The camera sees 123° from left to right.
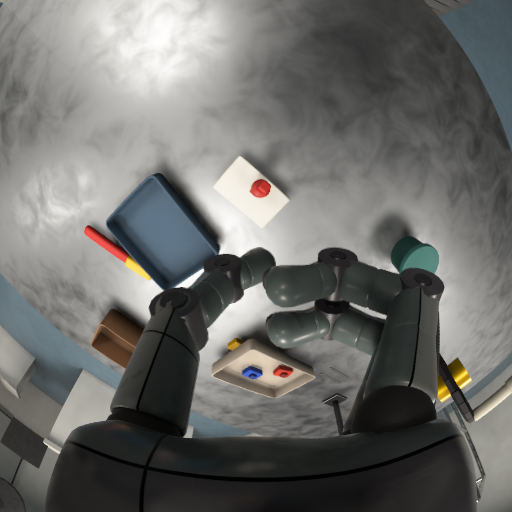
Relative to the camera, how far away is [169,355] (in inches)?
2.39

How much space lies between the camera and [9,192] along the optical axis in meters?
0.28

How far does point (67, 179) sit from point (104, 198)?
0.08m

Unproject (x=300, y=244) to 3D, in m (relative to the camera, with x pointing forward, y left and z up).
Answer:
(0.328, -0.062, 0.016)

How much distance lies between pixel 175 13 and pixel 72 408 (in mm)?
2847

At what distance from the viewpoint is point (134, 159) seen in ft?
0.90

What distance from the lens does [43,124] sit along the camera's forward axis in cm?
23.2

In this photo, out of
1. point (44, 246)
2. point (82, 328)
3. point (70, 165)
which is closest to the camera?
point (70, 165)

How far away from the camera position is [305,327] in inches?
3.58

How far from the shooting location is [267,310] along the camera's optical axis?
0.38 metres

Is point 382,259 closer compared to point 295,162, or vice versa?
point 295,162

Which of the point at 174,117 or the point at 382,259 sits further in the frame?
the point at 382,259

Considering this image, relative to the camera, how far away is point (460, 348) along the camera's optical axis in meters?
0.47

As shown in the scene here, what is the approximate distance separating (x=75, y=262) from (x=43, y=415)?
4.93 meters

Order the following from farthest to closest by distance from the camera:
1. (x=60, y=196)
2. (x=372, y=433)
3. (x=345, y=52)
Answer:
(x=60, y=196) → (x=345, y=52) → (x=372, y=433)

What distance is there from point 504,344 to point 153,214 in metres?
1.17

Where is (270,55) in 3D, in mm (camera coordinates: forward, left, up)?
(213, -17, 240)

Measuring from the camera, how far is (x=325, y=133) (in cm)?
25.8

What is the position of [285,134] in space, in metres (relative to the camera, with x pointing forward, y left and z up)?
(0.261, -0.036, 0.147)

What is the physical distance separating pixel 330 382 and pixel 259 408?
0.684ft

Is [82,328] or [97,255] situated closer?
[97,255]

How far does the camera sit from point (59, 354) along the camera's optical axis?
1858mm

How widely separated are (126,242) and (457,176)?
52.2cm
